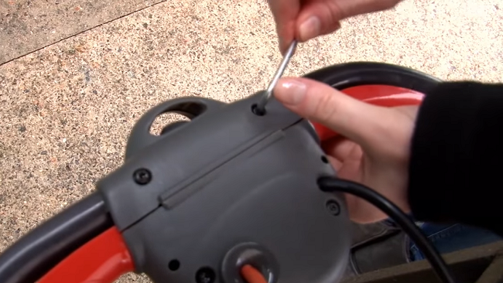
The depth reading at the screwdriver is 480 mm.
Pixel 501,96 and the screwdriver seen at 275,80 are 134 mm apart.
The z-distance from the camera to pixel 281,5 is 515 mm.
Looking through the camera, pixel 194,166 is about 449 mm away.
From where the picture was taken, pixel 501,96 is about 442 mm away.
